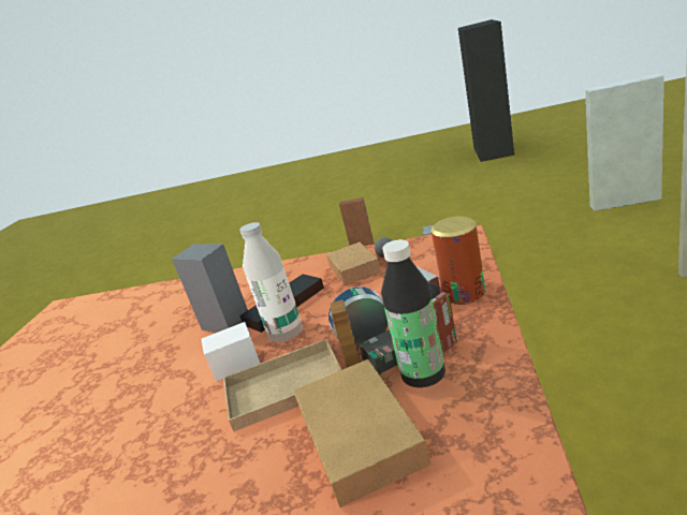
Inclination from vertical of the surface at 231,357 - 0°
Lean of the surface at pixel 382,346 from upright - 90°
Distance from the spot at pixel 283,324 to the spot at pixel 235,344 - 3 in
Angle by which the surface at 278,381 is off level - 0°
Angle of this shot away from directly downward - 66°
